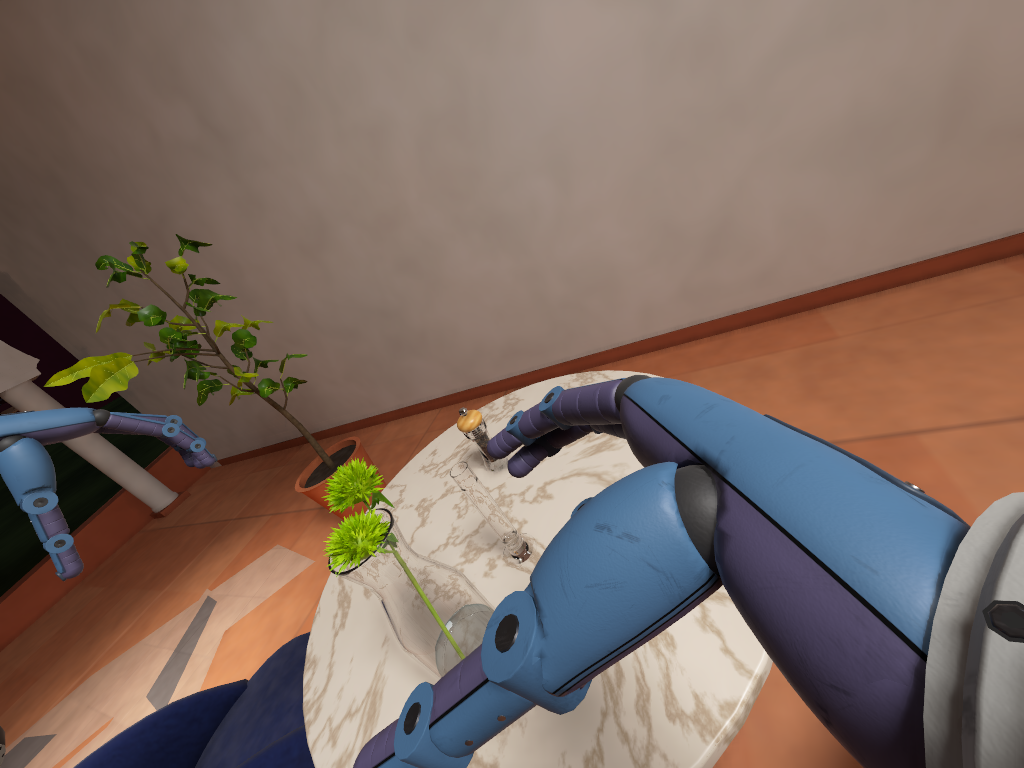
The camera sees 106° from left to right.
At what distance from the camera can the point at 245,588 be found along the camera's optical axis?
2257 mm

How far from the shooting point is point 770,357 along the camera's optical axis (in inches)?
68.94

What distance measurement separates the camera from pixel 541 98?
66.31 inches

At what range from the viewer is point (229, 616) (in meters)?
2.11

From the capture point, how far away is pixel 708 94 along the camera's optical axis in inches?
60.28

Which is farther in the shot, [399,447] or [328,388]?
[328,388]

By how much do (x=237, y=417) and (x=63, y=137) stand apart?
7.950 ft

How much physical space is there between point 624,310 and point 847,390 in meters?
1.05

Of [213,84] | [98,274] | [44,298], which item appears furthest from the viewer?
[44,298]

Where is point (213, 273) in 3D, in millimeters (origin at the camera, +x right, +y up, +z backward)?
(-2205, 816, -2833)

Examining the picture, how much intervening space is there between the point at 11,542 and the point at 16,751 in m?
6.11

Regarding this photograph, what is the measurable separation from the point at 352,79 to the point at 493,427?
76.56 inches

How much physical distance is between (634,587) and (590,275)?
2.15m

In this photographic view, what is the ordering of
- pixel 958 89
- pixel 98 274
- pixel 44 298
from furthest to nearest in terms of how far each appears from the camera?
pixel 44 298, pixel 98 274, pixel 958 89

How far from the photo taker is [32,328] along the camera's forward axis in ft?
90.70

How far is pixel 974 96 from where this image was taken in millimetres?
1348

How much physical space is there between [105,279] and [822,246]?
5024 millimetres

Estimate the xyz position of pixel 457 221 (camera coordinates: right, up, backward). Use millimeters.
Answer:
(-300, 894, -2109)

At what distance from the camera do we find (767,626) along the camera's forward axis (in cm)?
6.1

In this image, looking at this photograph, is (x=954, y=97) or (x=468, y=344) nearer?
(x=954, y=97)

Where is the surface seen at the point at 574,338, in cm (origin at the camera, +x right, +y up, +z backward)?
(38.2, 27.8, -234.3)

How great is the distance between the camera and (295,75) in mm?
1895
